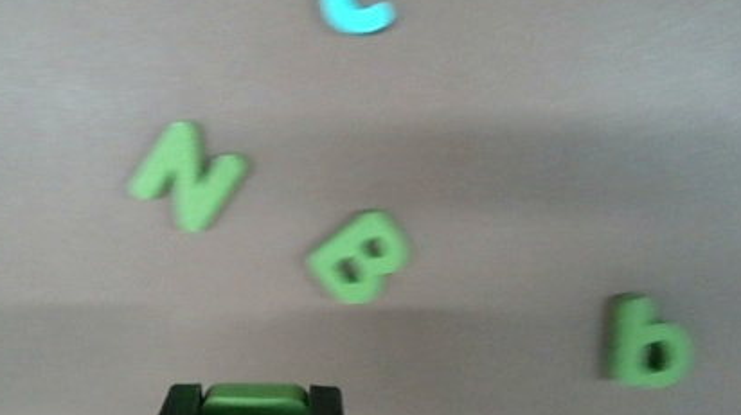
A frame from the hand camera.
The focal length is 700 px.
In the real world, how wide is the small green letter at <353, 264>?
2.4 cm
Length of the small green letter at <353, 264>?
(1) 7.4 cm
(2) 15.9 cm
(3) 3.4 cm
3
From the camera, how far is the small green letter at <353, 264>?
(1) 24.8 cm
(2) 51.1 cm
1
